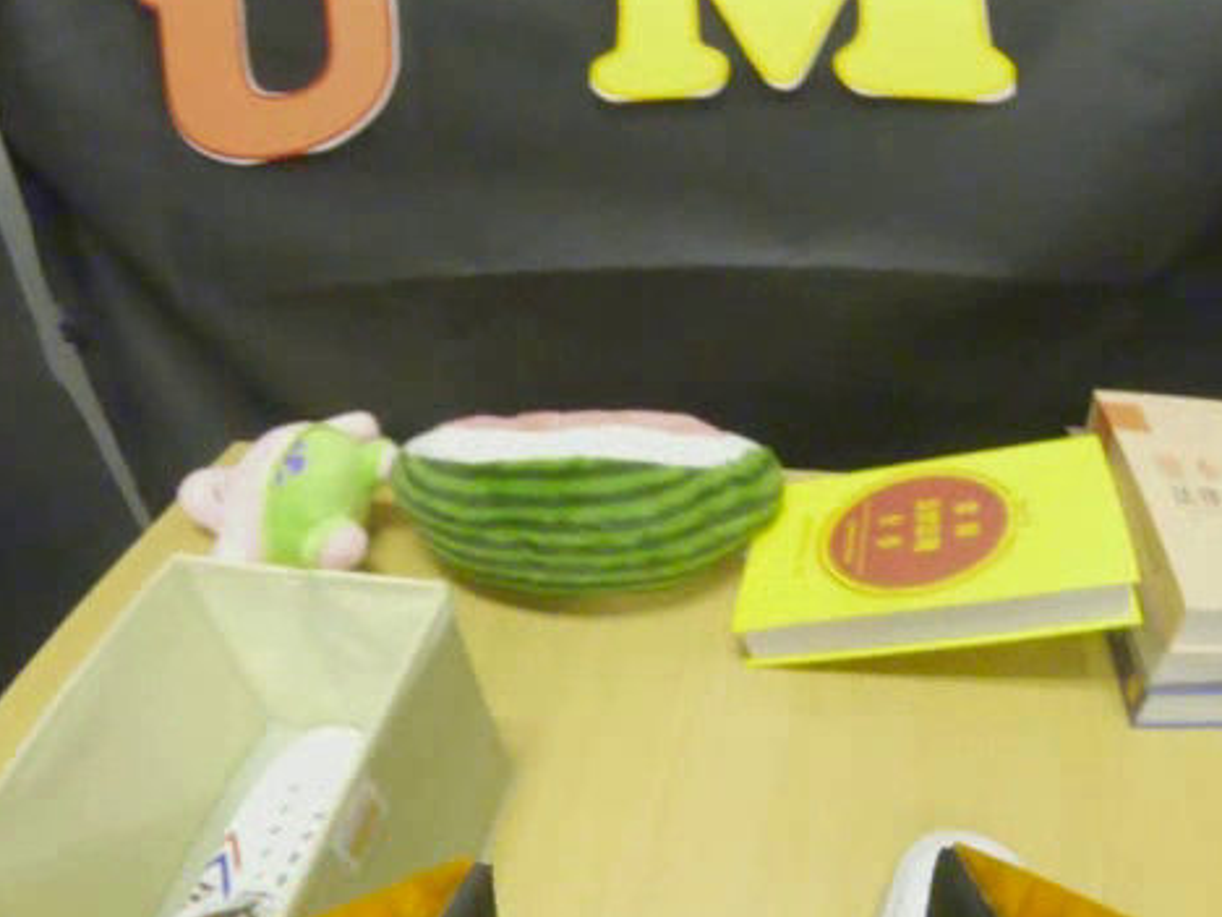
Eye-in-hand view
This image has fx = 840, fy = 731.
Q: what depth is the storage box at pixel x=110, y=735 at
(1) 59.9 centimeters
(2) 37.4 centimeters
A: (2) 37.4 centimeters
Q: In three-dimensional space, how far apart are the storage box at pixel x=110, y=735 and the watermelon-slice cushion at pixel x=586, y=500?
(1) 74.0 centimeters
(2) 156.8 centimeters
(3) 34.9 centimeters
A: (3) 34.9 centimeters
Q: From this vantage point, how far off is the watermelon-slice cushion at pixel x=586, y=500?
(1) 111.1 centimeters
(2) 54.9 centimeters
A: (2) 54.9 centimeters
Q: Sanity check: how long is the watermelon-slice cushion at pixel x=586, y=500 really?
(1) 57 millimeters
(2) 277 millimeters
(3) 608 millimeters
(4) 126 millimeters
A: (2) 277 millimeters
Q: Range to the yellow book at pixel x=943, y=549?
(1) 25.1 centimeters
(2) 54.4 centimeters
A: (2) 54.4 centimeters
